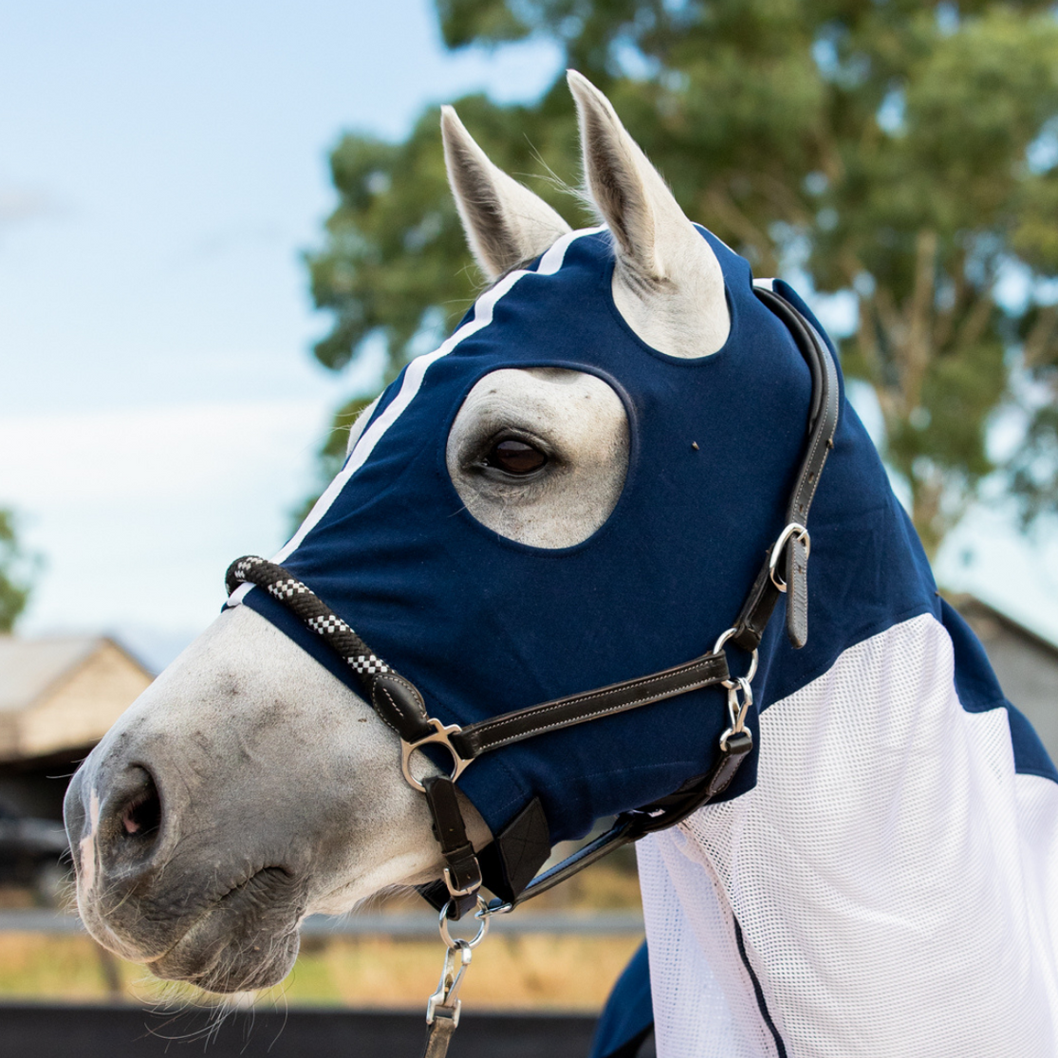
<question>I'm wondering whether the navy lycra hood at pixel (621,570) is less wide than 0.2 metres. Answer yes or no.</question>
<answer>No.</answer>
